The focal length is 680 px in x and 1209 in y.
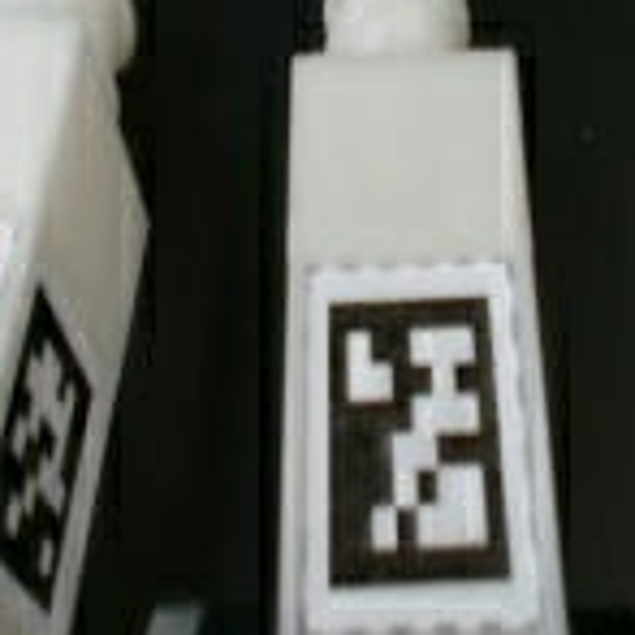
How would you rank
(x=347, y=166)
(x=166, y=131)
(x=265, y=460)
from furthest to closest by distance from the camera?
(x=166, y=131)
(x=265, y=460)
(x=347, y=166)

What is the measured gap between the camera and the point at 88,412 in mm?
105

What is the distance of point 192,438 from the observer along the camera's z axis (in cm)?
11.0

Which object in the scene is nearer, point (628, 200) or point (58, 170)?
point (58, 170)

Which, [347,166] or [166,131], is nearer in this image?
[347,166]

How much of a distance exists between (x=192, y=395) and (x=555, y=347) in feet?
0.194

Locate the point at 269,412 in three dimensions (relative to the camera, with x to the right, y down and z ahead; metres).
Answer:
(-0.008, 0.009, 0.110)

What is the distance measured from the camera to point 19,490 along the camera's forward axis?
0.291 ft

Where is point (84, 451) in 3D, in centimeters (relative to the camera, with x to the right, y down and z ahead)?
(-3.4, 1.1, 10.4)

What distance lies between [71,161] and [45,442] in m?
0.022

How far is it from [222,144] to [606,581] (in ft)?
0.253

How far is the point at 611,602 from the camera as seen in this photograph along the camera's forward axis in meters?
0.097

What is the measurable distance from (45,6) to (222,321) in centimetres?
3.8

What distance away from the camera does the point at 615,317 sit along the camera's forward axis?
10.9 centimetres

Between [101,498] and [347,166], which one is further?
[101,498]

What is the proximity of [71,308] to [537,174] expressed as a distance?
0.077 m

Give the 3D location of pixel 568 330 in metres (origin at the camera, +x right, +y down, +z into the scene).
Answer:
(0.041, 0.001, 0.109)

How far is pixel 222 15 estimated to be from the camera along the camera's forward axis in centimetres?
13.5

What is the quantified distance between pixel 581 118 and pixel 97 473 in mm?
89

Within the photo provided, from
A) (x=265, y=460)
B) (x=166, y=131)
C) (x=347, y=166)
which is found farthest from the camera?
(x=166, y=131)

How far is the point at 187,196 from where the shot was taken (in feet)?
0.407

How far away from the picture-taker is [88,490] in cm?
10.5

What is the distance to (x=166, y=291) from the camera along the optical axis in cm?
11.9
